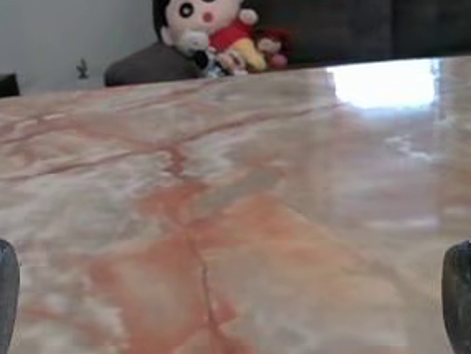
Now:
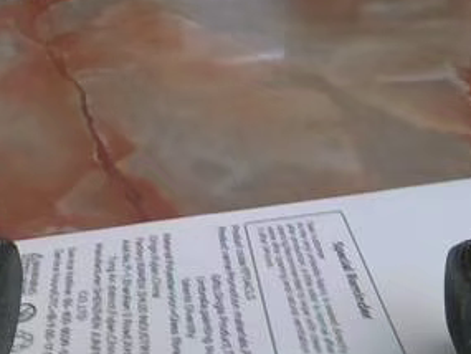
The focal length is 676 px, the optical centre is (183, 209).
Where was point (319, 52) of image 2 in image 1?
[399, 247]
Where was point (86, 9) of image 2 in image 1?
[220, 198]
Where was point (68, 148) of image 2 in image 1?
[187, 310]
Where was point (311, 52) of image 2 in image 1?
[392, 246]
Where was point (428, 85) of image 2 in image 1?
out of view
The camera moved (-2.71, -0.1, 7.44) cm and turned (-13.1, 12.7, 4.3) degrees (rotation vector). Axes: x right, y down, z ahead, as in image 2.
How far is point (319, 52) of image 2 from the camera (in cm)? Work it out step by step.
Same point in image 1: (399, 247)
Lens distortion: small
Without the rotation = (399, 247) rotated by (13.1, -12.7, -4.3) degrees = (240, 82)
Parallax in x = 240 − 319 = -79 px
Pixels from centre = 240 − 183 = 57 px
Depth = (focal length × move right − pixels from centre × move ahead) / parallax = (676 × (-2.71) − 57 × 7.44) / (-79) = (-1831.96 − 424.08) / (-79) = -2256.04 / (-79) = 28.6 cm
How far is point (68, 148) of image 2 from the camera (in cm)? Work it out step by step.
Same point in image 1: (187, 310)
Lens distortion: small
Without the rotation = (187, 310) rotated by (13.1, -12.7, -4.3) degrees = (37, 160)
Parallax in x = 37 − 68 = -31 px
Pixels from centre = 37 − 183 = -146 px
Depth = (focal length × move right − pixels from centre × move ahead) / parallax = (676 × (-2.71) − (-146) × 7.44) / (-31) = (-1831.96 − (-1086.24)) / (-31) = -745.72 / (-31) = 24.1 cm
